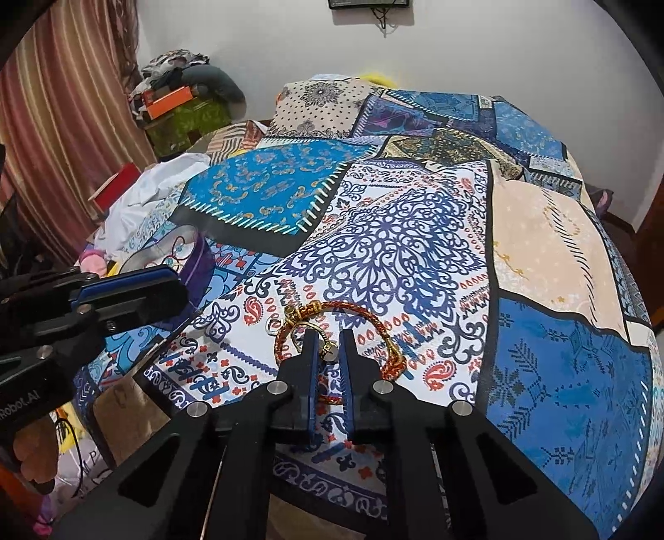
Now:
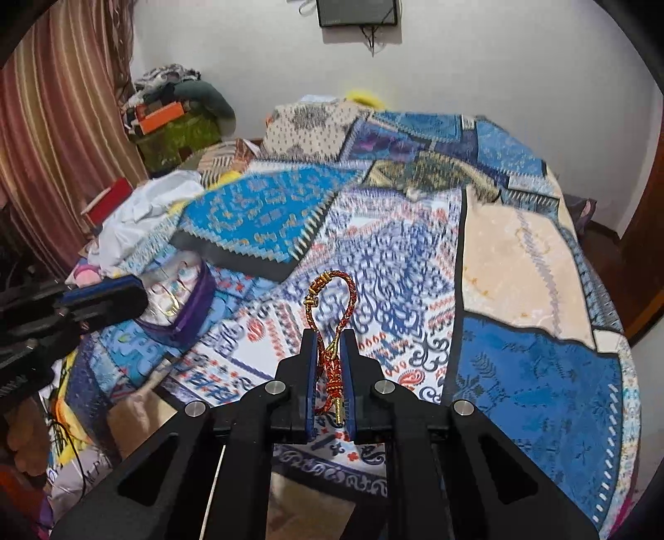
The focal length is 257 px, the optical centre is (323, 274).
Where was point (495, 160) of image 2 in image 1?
[515, 140]
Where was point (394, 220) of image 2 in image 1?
[415, 189]
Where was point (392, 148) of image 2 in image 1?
[408, 125]
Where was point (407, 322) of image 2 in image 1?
[434, 302]
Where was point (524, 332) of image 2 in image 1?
[563, 319]
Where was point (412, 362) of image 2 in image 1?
[441, 350]
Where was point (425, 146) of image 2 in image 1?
[442, 123]
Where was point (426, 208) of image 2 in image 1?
[450, 177]
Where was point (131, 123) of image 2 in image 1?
[139, 109]
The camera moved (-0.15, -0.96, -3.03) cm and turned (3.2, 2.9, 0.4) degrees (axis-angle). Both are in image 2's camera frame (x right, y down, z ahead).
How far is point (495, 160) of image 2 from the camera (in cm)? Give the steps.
In image 1: (515, 140)
Lens distortion: too large to triangulate
Estimated depth: about 48.2 cm
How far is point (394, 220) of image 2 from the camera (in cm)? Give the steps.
In image 1: (415, 189)
Lens distortion: too large to triangulate
Estimated depth: about 23.6 cm
